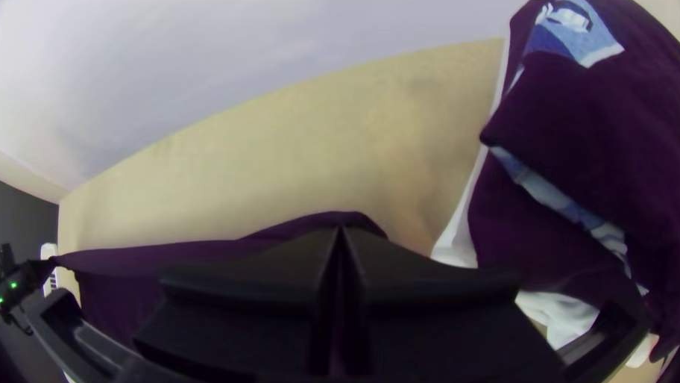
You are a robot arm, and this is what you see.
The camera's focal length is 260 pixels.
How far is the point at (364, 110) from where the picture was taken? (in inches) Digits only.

8.1

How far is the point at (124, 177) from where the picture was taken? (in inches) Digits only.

10.8

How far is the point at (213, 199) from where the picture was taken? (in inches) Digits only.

8.8

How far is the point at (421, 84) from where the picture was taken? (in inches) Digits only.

7.8

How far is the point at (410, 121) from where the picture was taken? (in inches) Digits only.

7.6

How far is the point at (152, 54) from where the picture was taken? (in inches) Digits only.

9.9

